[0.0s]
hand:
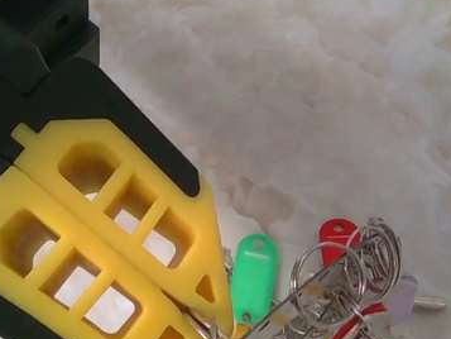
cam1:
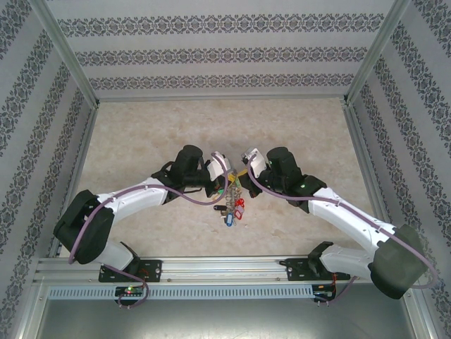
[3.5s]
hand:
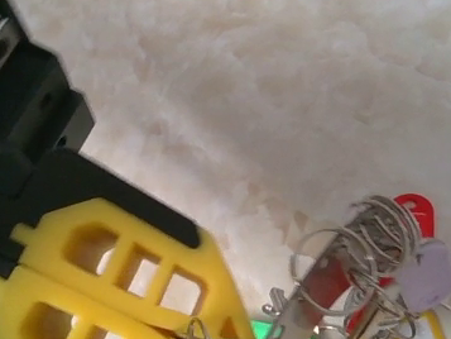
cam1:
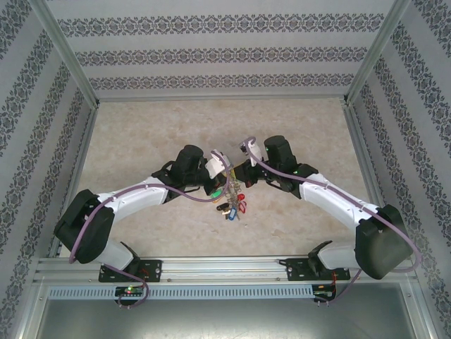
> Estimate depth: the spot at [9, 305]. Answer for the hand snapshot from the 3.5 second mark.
~97 mm
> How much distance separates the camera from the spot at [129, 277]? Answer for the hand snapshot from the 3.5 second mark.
~114 mm
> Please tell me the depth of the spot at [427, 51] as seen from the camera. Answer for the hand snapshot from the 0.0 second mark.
~325 mm
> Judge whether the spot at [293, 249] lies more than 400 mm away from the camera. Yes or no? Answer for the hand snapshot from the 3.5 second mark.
no
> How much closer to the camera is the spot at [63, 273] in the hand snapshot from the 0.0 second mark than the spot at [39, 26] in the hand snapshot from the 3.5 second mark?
390 mm
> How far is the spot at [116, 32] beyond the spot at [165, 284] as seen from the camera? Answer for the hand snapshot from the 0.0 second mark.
~283 mm
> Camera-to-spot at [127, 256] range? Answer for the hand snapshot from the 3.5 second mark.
~110 mm
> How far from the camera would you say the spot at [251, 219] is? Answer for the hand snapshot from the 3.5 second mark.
~294 mm
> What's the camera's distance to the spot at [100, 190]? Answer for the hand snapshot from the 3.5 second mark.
~107 mm
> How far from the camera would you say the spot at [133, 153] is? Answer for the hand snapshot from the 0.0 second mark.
~107 mm
